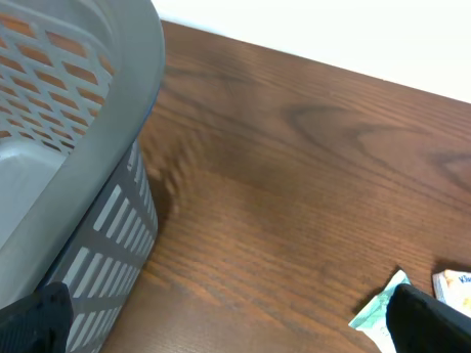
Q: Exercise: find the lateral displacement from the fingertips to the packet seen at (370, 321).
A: About 14.6 centimetres to the right.
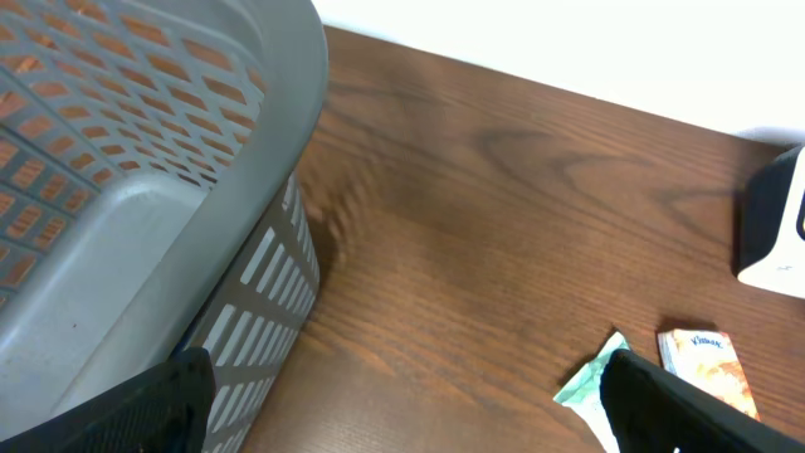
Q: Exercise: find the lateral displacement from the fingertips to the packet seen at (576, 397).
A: About 15.1 centimetres to the right.
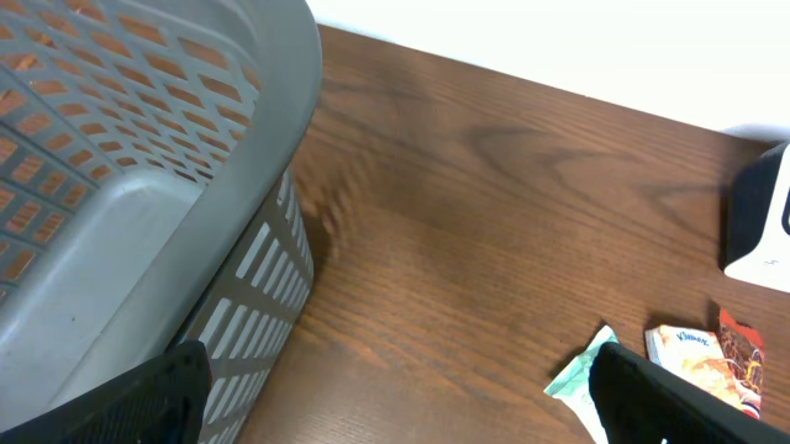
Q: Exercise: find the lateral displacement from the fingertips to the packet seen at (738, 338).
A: About 29.9 centimetres to the right.
